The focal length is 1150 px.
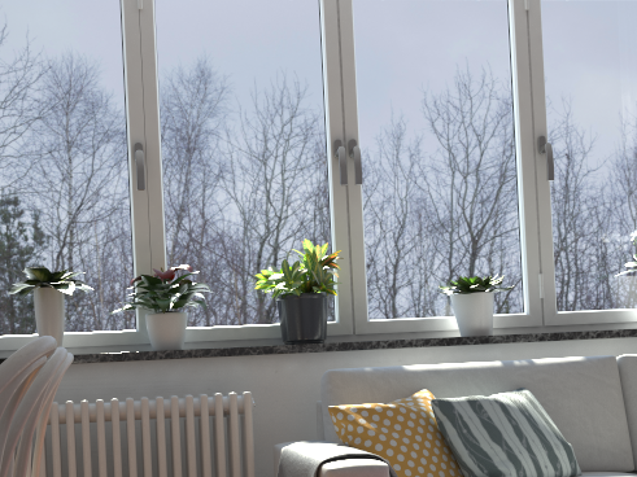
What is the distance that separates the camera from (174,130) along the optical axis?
4370 millimetres

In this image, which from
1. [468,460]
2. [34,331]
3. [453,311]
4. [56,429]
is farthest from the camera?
[453,311]

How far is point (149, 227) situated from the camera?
4.27 metres

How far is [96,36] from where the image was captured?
4.36 metres

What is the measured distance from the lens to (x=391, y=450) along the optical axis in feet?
11.2

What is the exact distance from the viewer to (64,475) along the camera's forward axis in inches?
153

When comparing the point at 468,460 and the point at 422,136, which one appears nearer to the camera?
the point at 468,460

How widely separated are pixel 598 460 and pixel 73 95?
230cm

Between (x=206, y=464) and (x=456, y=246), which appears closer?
(x=206, y=464)

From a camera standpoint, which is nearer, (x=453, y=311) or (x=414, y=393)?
(x=414, y=393)

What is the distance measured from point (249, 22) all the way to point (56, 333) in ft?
4.64

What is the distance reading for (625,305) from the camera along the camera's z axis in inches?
183

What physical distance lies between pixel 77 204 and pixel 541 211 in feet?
5.89

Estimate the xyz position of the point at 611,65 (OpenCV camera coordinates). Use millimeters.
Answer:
(1174, -688, 4743)

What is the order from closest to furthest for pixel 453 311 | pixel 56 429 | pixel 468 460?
pixel 468 460 < pixel 56 429 < pixel 453 311

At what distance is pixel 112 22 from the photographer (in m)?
4.37

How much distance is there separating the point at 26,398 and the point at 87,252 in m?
2.47

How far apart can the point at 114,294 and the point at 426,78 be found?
148 cm

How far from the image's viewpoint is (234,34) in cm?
446

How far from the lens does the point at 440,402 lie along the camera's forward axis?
3548 millimetres

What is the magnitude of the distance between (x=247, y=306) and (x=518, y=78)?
4.59 feet

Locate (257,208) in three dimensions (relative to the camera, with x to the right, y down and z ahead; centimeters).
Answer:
(-23, -11, 440)

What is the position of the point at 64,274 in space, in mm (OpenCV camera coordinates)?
(-888, 124, 3999)
